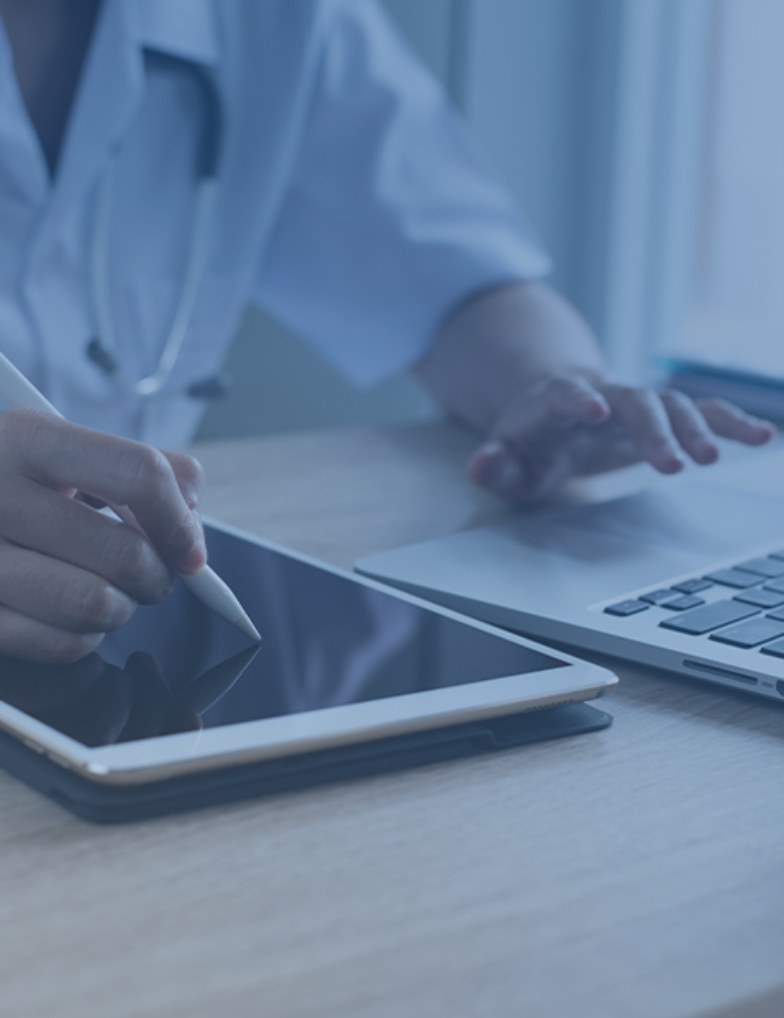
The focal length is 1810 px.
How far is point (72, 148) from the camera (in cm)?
129.8
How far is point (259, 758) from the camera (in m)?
0.72
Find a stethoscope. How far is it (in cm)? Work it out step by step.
Location: (192, 261)
Endpoints: (136, 399), (196, 64)
Size in the image = √((196 - 136)² + (399 - 64)²) = 340 px
Real size ≈ 26.0 cm
Depth = focal length · real size / size in the image = 1810 · 26.0 / 340 = 138.4 cm
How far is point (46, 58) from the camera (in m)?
1.33
